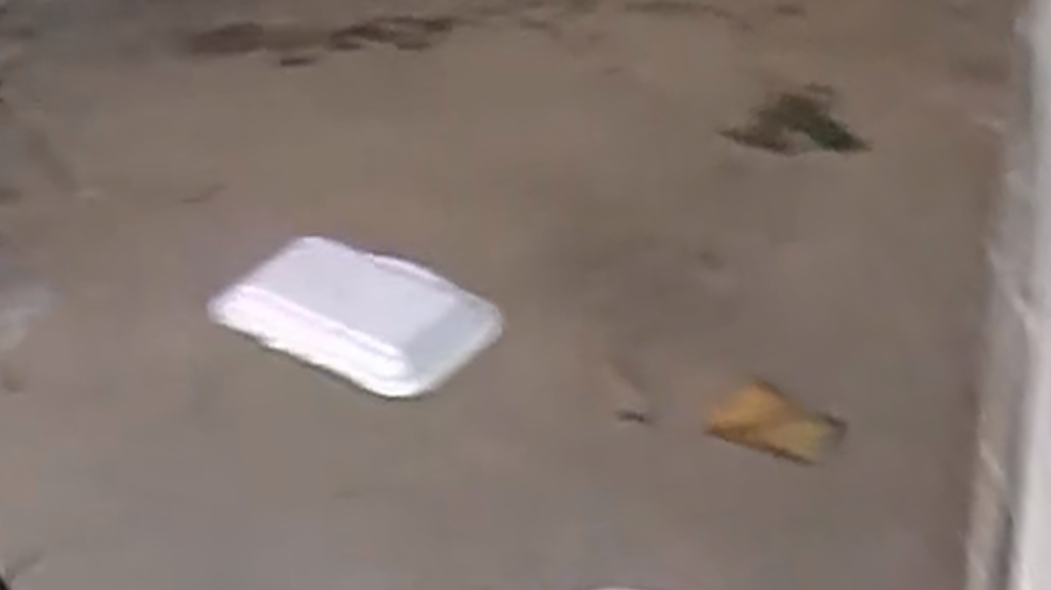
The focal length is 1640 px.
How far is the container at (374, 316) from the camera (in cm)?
108.5
